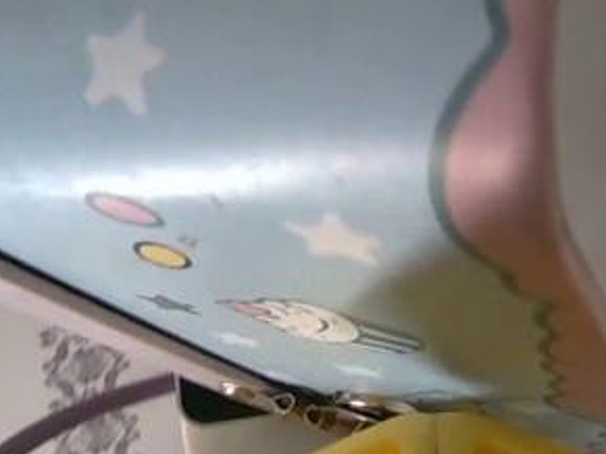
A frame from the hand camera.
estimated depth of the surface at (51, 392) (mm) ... 754
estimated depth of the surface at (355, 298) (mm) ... 70
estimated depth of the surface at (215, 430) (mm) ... 197
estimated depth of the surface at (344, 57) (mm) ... 49
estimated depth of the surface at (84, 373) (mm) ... 755
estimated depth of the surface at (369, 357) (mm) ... 90
